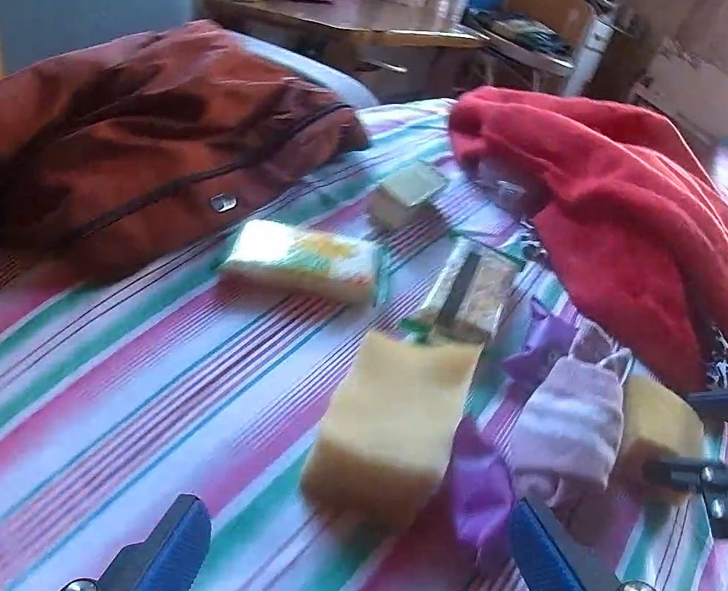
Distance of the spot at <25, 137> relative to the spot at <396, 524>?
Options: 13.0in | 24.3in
13.0in
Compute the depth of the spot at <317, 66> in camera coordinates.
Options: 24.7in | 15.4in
24.7in
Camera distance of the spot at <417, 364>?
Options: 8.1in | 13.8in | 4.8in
8.1in
